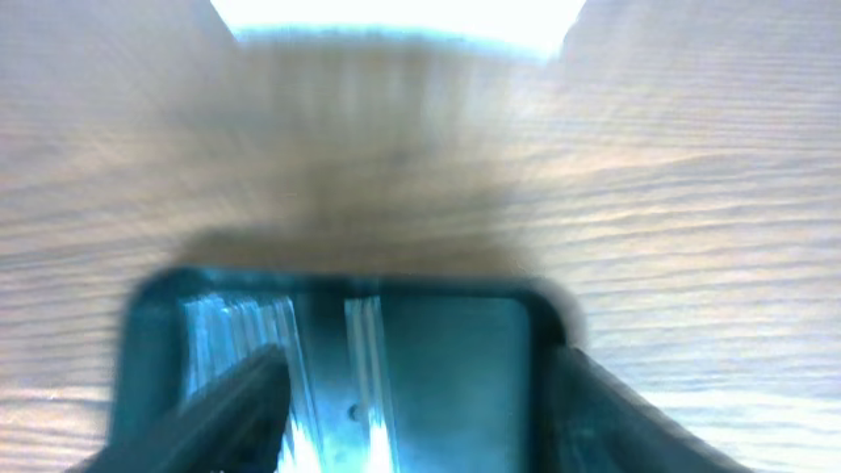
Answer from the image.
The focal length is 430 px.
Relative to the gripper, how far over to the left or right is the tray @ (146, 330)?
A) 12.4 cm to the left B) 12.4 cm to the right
A)
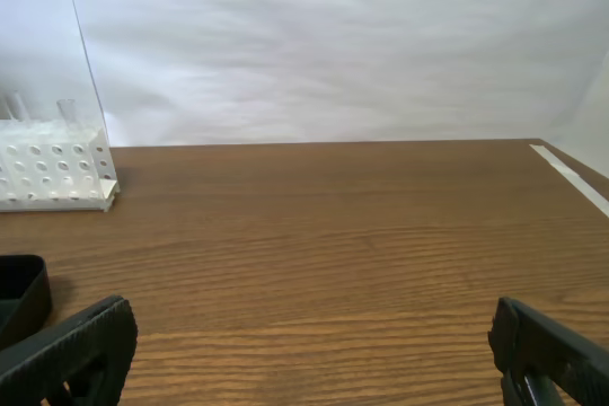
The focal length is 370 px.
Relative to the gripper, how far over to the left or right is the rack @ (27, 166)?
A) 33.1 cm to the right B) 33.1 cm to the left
B)
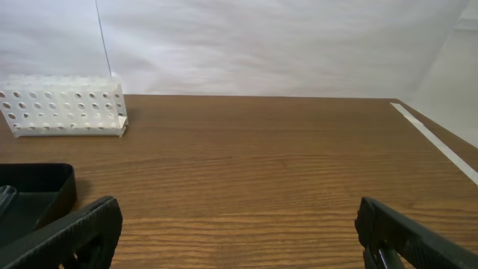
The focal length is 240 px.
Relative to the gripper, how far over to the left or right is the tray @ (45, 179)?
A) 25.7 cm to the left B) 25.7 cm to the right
A)
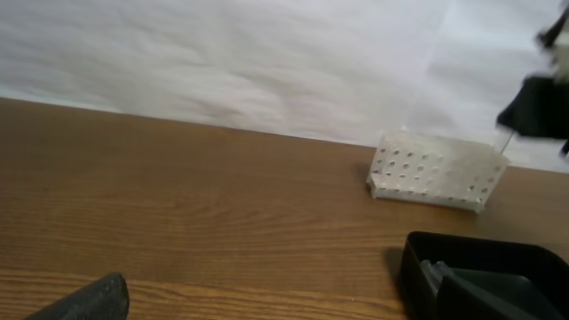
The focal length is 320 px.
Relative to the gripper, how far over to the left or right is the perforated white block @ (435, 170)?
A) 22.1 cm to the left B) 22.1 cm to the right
B)
